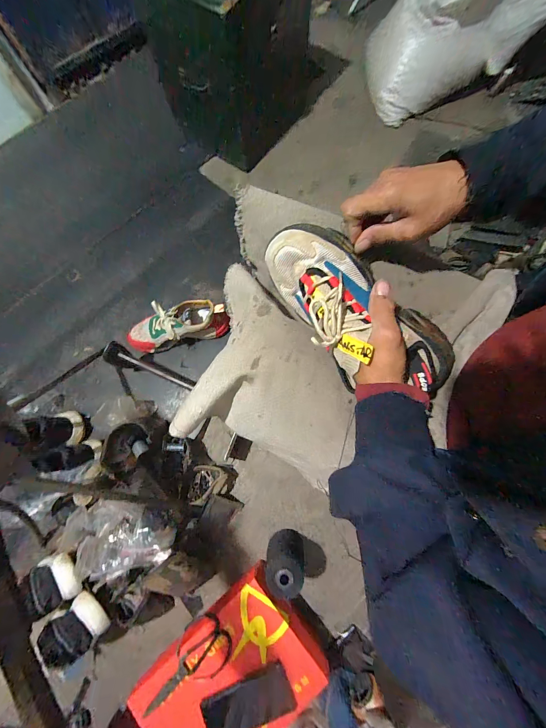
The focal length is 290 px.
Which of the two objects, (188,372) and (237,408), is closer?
(237,408)

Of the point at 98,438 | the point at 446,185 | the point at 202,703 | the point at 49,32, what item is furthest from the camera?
the point at 49,32

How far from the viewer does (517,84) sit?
0.871 m

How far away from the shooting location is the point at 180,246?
3.072 ft

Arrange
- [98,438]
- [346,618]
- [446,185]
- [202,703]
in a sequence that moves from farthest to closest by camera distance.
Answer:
[98,438] > [346,618] > [202,703] > [446,185]

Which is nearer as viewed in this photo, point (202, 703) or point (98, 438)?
point (202, 703)

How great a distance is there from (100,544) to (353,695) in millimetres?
586

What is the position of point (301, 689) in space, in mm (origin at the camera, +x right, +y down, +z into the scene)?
(50, 585, 518)

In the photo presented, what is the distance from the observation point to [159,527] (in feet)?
2.030

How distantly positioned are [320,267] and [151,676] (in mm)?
794

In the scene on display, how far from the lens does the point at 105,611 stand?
0.578m

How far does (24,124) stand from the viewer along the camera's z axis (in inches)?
39.18

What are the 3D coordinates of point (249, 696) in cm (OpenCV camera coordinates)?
(-4.4, 61.3, 53.3)

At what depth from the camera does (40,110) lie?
0.986 meters

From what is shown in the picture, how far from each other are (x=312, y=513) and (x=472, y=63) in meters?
1.294

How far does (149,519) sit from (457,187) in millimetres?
750

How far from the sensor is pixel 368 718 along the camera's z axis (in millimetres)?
523

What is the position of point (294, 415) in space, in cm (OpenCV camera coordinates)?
(2.6, 6.2, 35.2)

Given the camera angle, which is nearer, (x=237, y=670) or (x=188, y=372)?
(x=237, y=670)

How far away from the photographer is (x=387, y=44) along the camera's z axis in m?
0.893

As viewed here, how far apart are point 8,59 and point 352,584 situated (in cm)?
172.0

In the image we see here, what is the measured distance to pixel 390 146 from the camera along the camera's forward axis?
1030 mm

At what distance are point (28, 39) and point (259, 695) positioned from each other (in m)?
1.847
